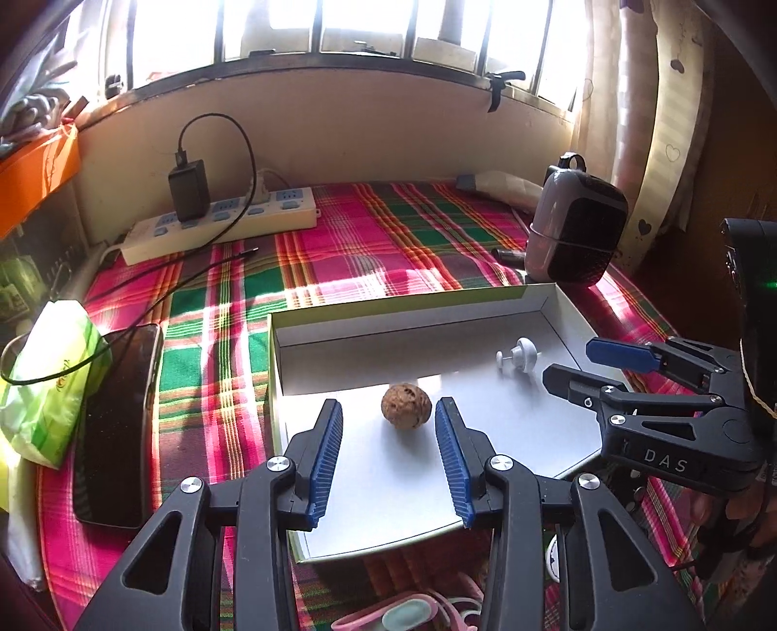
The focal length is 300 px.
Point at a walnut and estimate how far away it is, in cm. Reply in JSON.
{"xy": [406, 406], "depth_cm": 16.3}
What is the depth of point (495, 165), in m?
0.488
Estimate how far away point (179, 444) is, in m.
0.146
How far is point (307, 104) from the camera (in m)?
0.322
